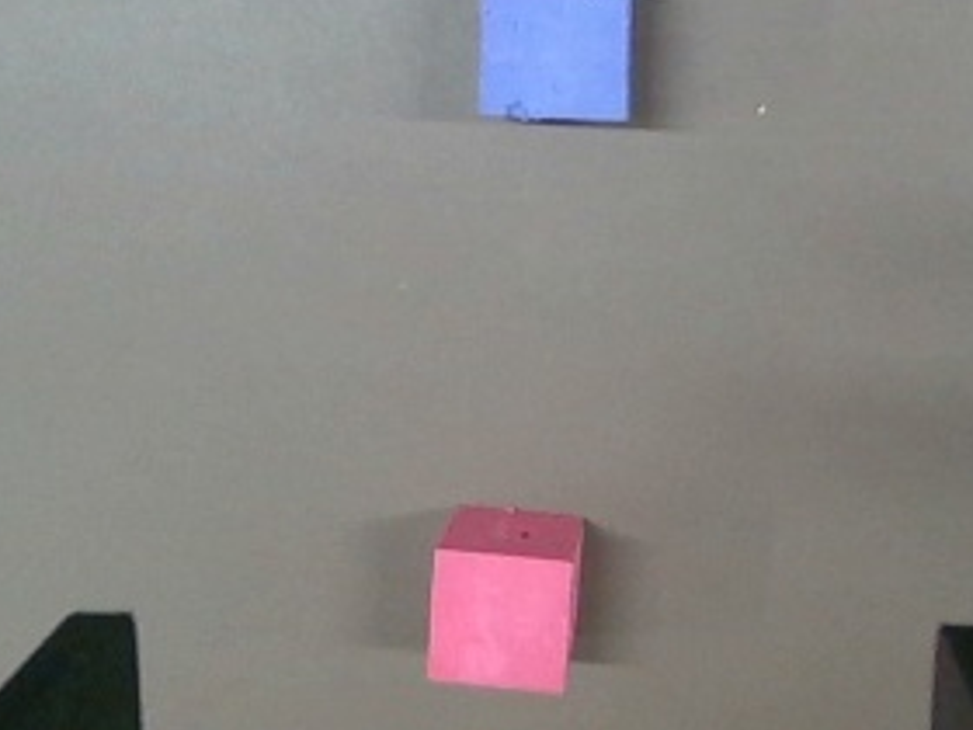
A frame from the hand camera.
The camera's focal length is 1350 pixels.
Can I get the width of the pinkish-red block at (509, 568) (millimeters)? It's about 61 mm across.
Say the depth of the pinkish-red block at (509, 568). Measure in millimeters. It's 570 mm away.
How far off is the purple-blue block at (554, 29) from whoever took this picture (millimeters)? 552 mm from the camera.
